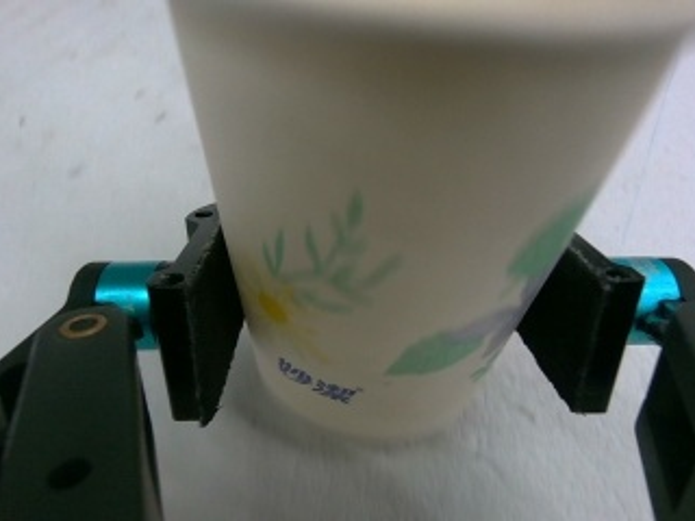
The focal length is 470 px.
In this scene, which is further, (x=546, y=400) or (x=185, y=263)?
(x=546, y=400)

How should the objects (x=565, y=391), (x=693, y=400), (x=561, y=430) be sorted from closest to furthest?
(x=693, y=400), (x=565, y=391), (x=561, y=430)

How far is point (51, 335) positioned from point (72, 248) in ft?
0.236

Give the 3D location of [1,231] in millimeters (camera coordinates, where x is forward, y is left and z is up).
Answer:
(128, 96, 8)

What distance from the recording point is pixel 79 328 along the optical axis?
67 mm

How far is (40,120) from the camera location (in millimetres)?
151

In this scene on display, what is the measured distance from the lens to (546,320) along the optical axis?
91mm

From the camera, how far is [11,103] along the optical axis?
155 mm

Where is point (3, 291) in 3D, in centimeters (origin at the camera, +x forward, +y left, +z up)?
(11.9, 8.9, -0.8)

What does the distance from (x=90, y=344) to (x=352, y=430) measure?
59 mm

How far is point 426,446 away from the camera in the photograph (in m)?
0.107

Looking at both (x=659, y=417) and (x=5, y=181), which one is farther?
(x=5, y=181)

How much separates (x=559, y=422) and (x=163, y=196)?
4.80 inches

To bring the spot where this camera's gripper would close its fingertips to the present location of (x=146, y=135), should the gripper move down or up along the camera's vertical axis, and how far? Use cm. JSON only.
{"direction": "up", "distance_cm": 4.7}

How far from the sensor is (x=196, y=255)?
3.20 inches

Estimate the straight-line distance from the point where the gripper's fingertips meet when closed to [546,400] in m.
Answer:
0.050

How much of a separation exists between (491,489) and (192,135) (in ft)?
0.433

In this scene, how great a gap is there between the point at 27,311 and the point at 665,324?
138 millimetres

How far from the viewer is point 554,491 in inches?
4.11

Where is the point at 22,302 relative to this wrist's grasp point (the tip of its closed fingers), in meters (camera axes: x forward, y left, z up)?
(0.005, 0.089, -0.004)

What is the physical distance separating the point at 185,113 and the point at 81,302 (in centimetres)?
9.9

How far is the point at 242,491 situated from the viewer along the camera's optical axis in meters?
0.099

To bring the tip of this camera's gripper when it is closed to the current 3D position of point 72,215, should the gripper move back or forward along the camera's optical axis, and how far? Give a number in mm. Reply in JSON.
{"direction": "forward", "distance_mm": 20}

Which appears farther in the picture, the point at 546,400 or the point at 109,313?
the point at 546,400

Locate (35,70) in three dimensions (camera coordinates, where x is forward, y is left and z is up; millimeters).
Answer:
(164, 111, 68)

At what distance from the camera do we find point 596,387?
82 mm

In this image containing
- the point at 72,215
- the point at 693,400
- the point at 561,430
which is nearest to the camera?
the point at 693,400
